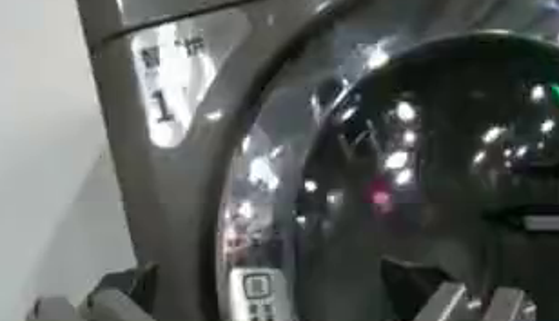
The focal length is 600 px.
Q1. The dryer door @ (465, 162) is it farther from camera than the spot at (0, 287)?
A1. nope

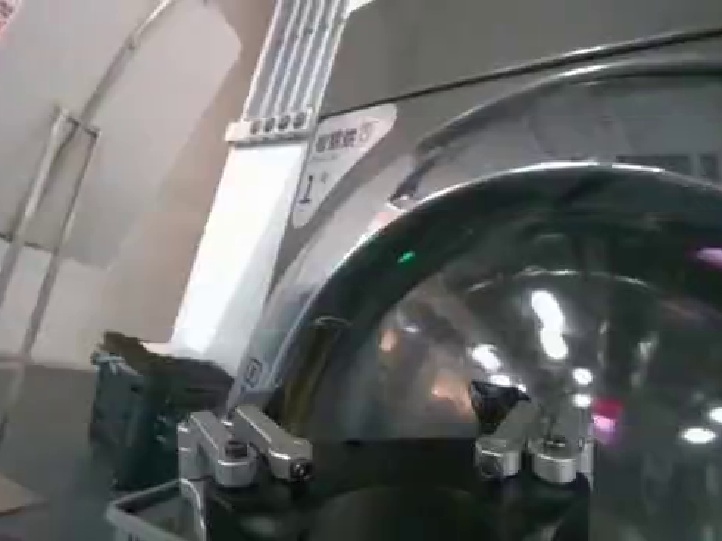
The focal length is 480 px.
Q2. The dryer door @ (368, 278) is it farther from camera than the spot at (275, 99)?
A2. nope

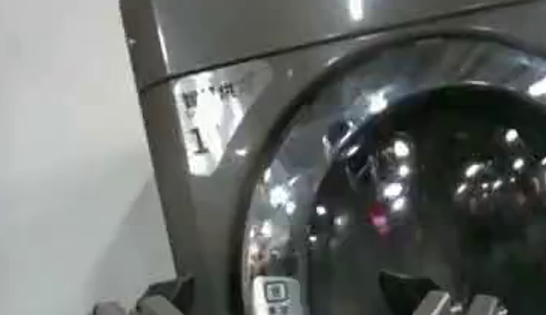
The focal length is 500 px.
Q3. The dryer door @ (464, 206) is it farther from camera than the spot at (158, 266)?
A3. nope

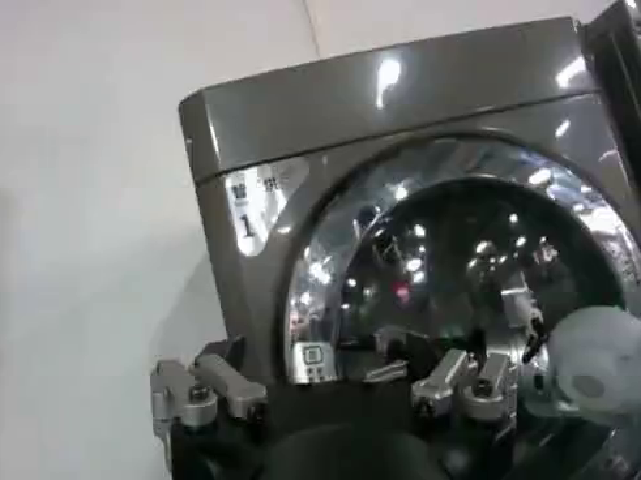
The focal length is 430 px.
Q4. The spot at (203, 261) is it farther from camera than the dryer door @ (466, 248)?
A4. yep

